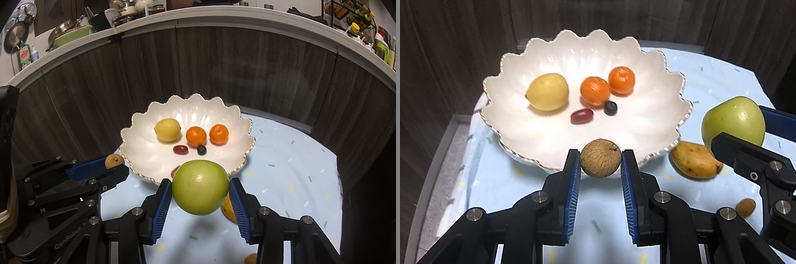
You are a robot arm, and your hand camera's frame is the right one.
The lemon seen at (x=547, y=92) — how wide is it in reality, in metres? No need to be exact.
Roughly 0.06 m
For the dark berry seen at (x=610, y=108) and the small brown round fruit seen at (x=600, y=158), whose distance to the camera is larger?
The dark berry
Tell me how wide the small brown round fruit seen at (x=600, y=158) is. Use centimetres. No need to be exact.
Roughly 2 cm
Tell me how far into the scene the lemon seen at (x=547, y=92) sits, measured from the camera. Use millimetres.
Roughly 291 mm
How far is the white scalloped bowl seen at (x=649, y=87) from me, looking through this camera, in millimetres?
Roughly 353 mm
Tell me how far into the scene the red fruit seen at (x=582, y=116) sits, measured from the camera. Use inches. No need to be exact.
Roughly 12 in
